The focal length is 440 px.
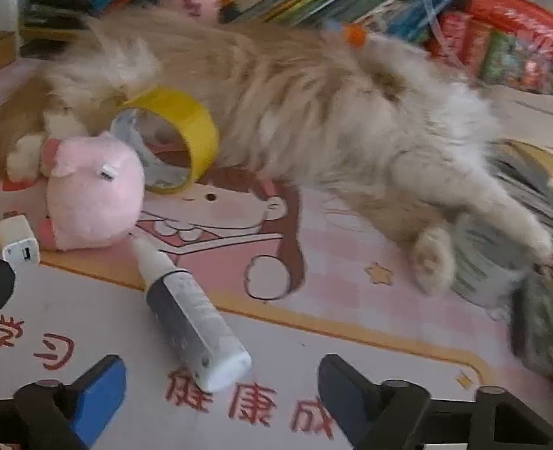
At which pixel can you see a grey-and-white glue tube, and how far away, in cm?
[192, 320], 23.5 cm

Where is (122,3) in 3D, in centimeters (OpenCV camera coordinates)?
(-22.6, -34.7, 58.5)

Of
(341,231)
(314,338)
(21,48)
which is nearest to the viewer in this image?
(314,338)

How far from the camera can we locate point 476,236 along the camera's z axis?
36.0 centimetres

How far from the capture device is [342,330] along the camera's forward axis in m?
0.298

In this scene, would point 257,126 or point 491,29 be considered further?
point 491,29

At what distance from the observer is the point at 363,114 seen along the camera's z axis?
0.391 metres

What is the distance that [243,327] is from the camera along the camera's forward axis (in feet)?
0.915

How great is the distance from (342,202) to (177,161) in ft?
0.530

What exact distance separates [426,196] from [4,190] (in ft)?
1.238

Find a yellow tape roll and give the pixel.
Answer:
(171, 138)

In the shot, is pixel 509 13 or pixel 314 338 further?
pixel 509 13

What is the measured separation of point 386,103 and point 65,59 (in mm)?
322

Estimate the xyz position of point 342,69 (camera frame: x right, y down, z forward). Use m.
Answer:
(0.067, -0.152, 0.409)

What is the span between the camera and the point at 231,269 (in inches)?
12.50

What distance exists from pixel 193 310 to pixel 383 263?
18.6 centimetres

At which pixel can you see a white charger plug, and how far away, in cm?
(17, 241), 25.4 cm

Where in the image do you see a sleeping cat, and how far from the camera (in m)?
(294, 115), 0.390 m

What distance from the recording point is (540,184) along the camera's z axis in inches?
15.52

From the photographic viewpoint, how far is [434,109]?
0.414 metres

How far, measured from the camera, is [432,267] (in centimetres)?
34.2

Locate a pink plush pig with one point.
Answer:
(95,197)
